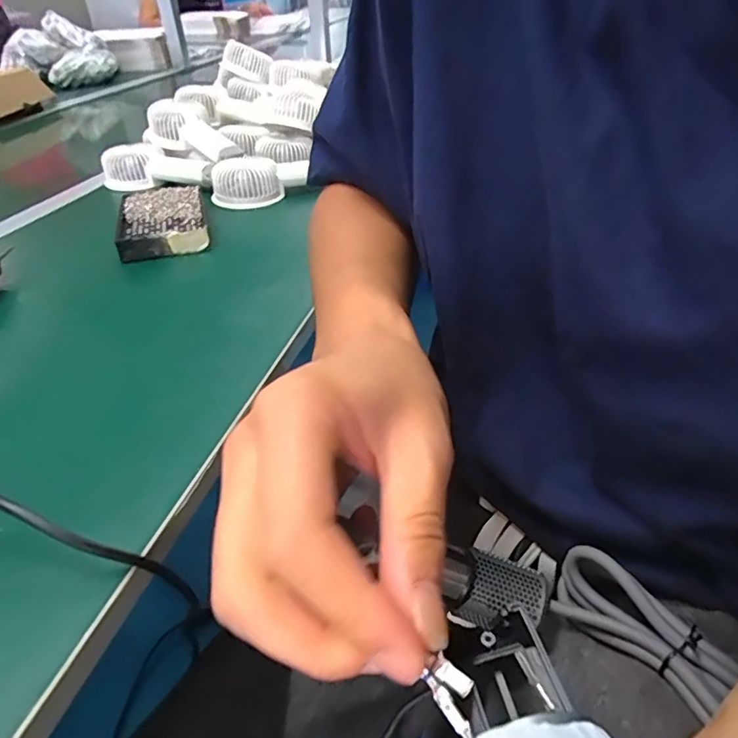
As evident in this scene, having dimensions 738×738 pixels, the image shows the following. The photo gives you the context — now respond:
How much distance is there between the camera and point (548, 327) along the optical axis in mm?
260

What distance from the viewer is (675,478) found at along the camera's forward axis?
9.99 inches

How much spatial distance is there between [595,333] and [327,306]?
0.136 m

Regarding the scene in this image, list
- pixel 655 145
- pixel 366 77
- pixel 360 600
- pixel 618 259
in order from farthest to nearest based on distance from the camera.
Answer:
pixel 366 77
pixel 618 259
pixel 655 145
pixel 360 600

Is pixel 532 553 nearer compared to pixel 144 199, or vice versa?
pixel 532 553

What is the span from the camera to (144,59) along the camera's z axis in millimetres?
1373

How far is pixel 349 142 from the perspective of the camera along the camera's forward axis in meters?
0.332

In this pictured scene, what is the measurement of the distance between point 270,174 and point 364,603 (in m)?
0.581

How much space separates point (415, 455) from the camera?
0.166 metres

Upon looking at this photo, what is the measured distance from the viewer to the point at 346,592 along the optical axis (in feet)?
0.416

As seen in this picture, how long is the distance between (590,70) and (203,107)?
0.677 m

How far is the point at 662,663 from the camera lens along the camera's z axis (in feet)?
0.788

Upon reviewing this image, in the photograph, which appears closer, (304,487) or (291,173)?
(304,487)

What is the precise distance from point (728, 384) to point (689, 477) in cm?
5.7

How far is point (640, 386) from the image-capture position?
0.236m

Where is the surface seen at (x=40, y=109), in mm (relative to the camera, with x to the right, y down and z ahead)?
(-674, -531, 1051)

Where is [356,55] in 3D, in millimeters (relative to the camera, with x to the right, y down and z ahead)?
(-8, -185, 303)

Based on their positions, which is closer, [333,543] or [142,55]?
[333,543]

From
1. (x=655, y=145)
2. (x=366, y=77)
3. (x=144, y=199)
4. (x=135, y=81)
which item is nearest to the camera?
(x=655, y=145)

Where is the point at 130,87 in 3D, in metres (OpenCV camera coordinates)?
(-0.597, -0.703, 1.280)

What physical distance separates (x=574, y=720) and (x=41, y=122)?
4.415ft

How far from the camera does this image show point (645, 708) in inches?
8.55

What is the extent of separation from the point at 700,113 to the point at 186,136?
670 mm
